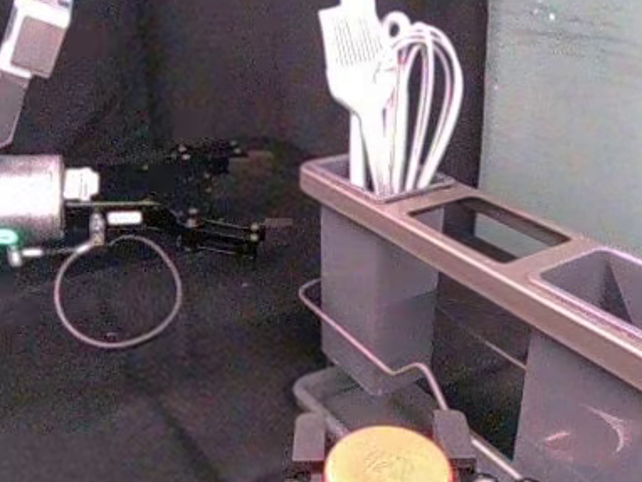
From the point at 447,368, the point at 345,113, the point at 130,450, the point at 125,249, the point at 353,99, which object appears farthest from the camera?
the point at 345,113

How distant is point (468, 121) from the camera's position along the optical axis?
3.201 ft

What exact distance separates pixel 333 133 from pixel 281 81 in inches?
4.57

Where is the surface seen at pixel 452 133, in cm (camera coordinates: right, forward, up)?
(19.8, 98.2, 16.2)

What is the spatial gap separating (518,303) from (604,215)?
2.251 feet

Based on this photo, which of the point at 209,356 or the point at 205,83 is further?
the point at 205,83

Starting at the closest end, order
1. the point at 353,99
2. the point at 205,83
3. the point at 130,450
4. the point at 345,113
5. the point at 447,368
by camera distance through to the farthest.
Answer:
the point at 353,99
the point at 130,450
the point at 447,368
the point at 205,83
the point at 345,113

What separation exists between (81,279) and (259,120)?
0.453 meters

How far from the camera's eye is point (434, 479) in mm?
132

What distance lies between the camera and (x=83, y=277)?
1.890 feet

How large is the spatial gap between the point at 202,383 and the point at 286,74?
0.590 meters

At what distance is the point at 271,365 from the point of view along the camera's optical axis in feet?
1.549

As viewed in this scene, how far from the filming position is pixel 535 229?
0.305 metres

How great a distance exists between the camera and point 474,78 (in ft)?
3.107

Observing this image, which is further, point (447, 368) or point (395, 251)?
point (447, 368)

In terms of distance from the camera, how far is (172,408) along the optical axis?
43.3 cm

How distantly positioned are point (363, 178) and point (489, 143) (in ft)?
2.266

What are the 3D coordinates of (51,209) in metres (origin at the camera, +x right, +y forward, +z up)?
(-0.173, 0.426, 0.021)

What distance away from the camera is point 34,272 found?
580mm

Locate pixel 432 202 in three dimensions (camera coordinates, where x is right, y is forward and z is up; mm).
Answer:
(55, 324, 19)

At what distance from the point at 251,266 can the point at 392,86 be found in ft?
0.998

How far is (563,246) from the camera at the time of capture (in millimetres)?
277

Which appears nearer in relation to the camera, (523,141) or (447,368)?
(447,368)
